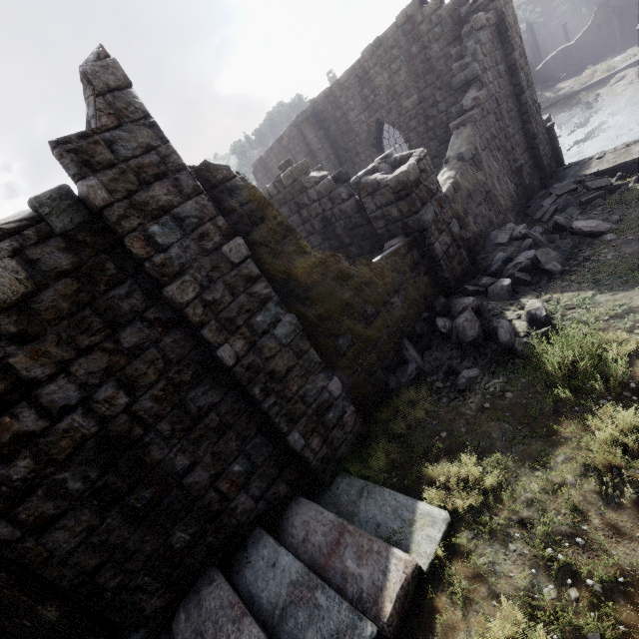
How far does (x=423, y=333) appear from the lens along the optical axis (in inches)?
295

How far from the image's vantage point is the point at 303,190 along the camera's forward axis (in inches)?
380

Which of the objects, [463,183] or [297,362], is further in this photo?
[463,183]

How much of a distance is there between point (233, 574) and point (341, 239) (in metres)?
8.39

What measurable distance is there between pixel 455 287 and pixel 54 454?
8373 millimetres

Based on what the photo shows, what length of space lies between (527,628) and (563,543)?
36.4 inches

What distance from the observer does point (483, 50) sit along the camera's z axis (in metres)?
11.0

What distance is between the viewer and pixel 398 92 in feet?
49.8

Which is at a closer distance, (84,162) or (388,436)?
(84,162)

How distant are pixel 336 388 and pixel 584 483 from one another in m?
3.48

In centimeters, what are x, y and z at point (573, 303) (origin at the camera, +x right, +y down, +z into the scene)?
(520, -34, 654)

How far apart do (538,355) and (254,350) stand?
4.91 metres

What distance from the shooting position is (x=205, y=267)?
4430mm

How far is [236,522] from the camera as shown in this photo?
4.80 m

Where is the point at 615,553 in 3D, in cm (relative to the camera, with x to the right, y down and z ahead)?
(285, 225, 308)

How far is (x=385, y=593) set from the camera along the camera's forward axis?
3.48 m

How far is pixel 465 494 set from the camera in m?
4.18

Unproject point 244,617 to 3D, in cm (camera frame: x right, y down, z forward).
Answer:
(-86, 339, 363)

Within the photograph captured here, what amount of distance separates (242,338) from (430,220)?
549cm

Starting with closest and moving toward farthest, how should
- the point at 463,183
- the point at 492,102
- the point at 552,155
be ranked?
the point at 463,183 < the point at 492,102 < the point at 552,155

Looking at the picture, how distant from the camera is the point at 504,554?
140 inches

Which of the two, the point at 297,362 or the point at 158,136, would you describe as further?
the point at 297,362

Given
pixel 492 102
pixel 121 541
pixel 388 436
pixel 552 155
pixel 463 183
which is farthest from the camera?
pixel 552 155
